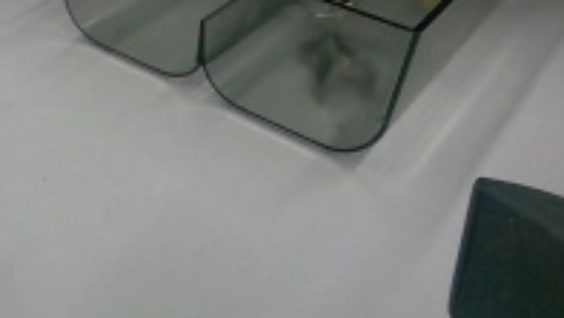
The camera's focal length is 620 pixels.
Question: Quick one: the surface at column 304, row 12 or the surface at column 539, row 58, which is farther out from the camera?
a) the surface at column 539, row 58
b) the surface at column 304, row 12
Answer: a

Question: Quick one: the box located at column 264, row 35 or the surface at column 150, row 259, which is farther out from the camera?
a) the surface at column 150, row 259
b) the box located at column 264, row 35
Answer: b

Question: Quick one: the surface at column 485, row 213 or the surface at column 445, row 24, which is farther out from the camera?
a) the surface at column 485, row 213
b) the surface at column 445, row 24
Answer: b

